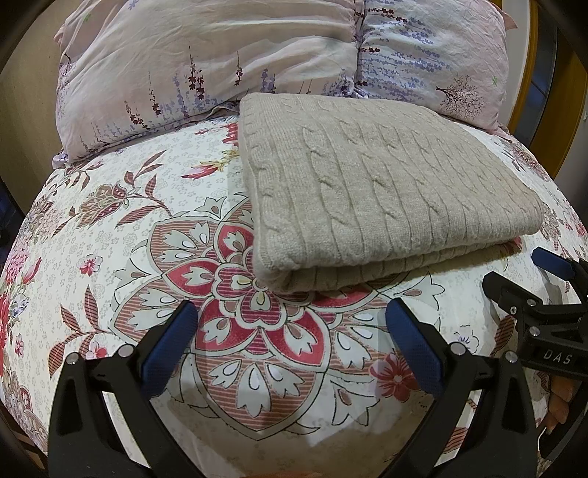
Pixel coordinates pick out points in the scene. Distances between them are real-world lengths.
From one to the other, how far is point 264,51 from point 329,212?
265 millimetres

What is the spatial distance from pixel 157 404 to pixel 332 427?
3.49 inches

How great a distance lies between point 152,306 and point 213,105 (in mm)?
273

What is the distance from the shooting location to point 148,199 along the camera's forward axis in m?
0.173

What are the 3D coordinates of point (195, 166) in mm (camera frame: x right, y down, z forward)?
(-95, -73, 200)

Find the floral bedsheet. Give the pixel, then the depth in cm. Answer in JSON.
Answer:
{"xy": [129, 228], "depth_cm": 15.2}

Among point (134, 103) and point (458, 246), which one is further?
point (134, 103)

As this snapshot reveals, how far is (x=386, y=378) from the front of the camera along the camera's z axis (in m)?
0.089

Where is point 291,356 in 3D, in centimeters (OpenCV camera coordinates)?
(-0.1, 5.6, 9.9)

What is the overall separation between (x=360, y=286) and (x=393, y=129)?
11.0cm

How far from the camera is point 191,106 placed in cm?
24.7

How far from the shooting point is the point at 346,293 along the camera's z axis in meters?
0.119

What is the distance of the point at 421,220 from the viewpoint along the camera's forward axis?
0.099 m

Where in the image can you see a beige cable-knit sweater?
(371, 191)

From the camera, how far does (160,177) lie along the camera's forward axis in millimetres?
194

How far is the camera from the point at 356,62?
10.81 inches

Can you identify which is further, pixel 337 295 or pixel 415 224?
pixel 337 295

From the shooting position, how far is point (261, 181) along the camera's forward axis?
0.342 feet

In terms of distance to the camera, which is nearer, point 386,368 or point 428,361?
point 428,361
